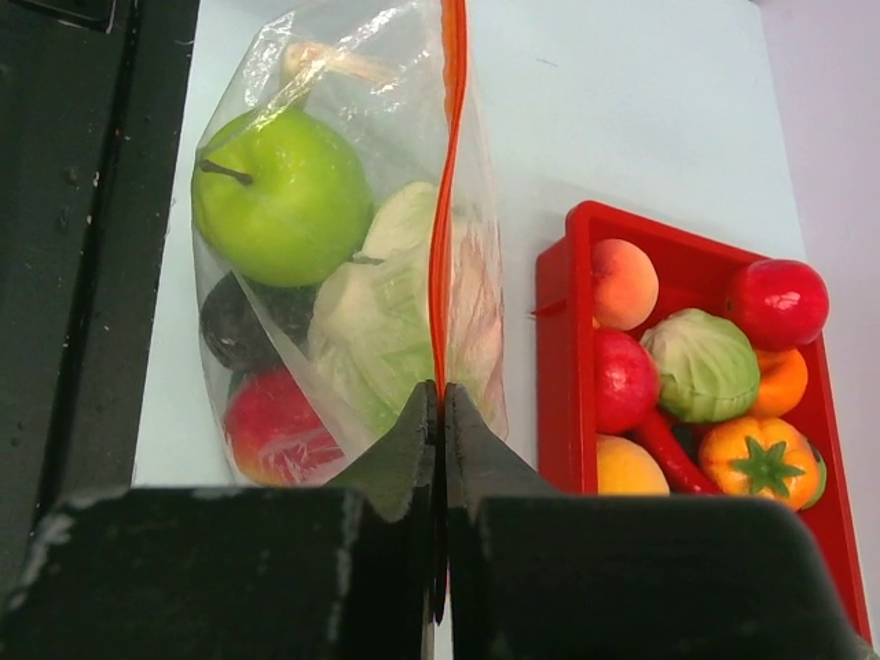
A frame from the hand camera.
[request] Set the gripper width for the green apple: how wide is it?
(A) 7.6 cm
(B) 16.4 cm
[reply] (A) 7.6 cm
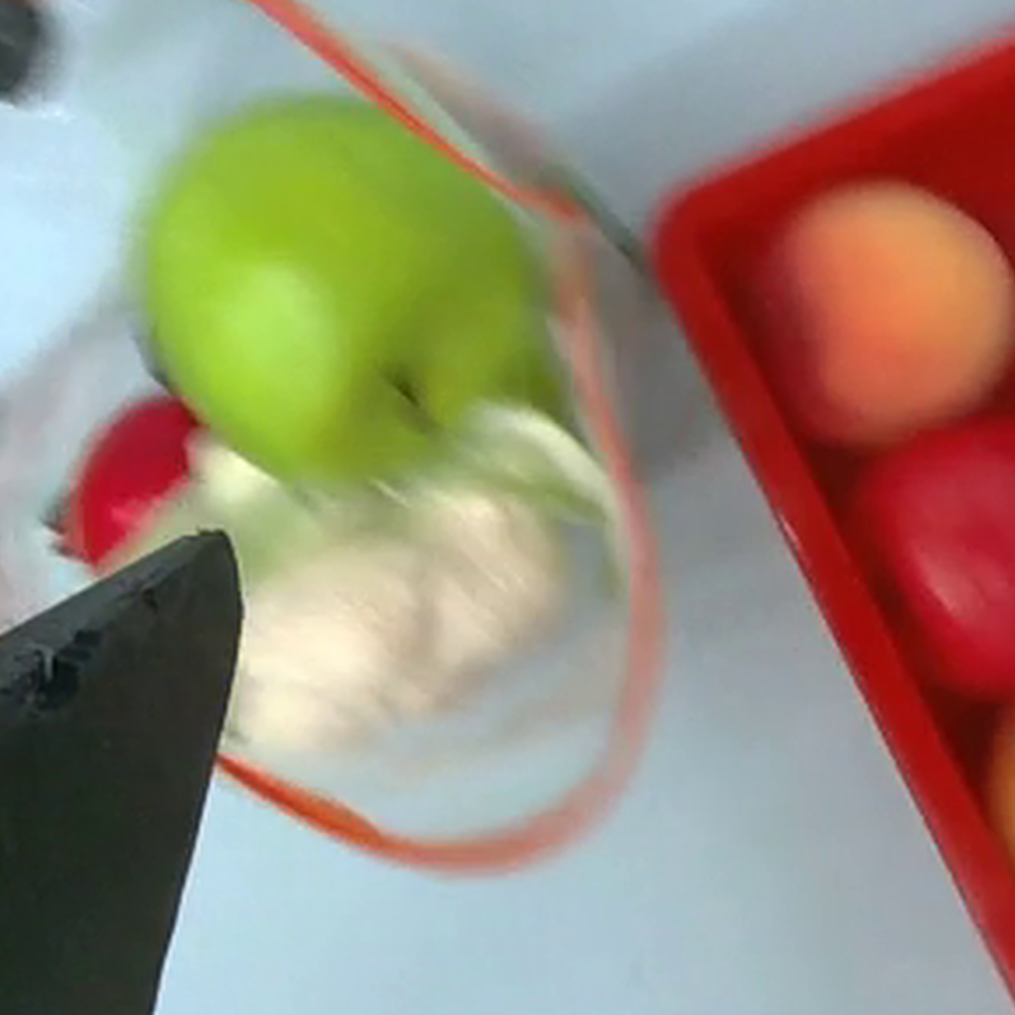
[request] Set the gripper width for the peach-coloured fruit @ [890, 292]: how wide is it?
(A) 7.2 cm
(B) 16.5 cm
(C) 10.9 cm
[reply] (A) 7.2 cm
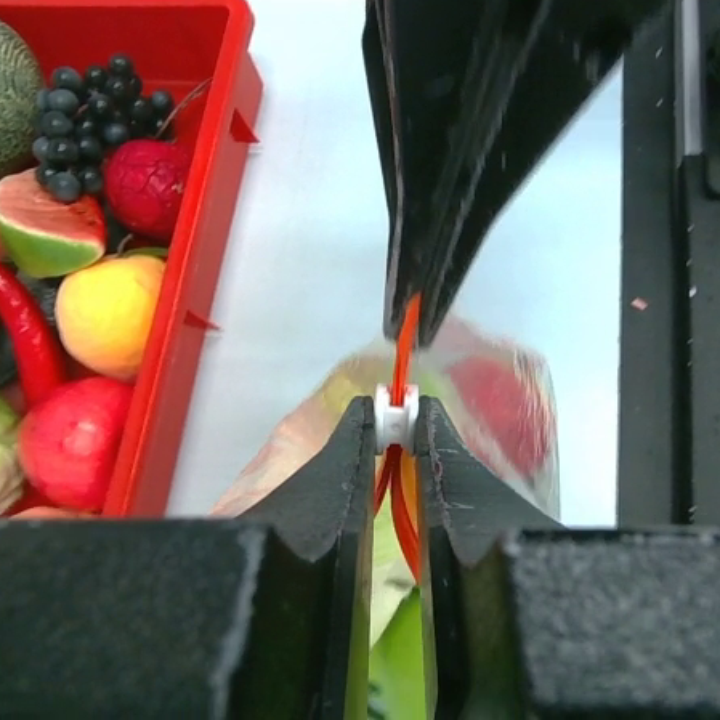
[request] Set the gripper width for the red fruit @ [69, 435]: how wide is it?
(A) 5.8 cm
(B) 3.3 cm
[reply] (A) 5.8 cm
